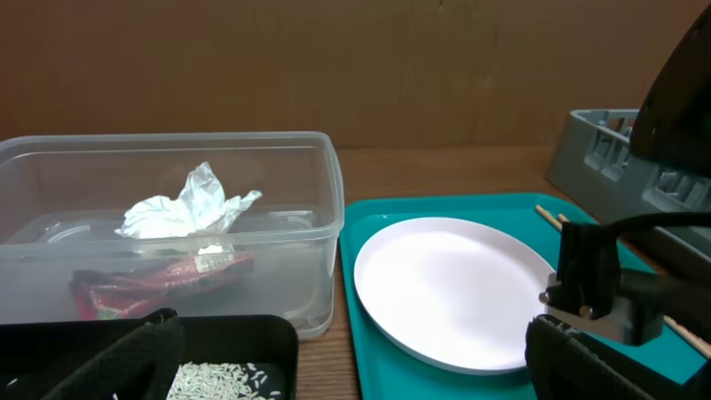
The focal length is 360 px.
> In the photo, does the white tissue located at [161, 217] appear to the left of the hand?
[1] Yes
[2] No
1
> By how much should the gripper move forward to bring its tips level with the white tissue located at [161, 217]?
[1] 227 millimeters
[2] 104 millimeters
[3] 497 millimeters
1
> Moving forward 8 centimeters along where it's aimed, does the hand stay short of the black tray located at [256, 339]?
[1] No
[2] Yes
2
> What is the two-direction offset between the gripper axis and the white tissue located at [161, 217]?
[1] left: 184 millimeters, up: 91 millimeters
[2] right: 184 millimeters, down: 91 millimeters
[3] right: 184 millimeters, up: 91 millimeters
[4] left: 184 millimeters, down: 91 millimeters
4
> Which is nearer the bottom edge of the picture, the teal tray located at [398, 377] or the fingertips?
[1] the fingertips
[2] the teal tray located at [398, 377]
2
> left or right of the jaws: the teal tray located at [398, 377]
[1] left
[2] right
2
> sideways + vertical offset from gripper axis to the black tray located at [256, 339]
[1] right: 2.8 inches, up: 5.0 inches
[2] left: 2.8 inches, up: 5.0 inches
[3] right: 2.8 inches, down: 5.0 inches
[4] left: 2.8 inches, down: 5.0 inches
4
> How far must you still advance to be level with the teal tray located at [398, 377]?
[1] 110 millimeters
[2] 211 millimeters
1
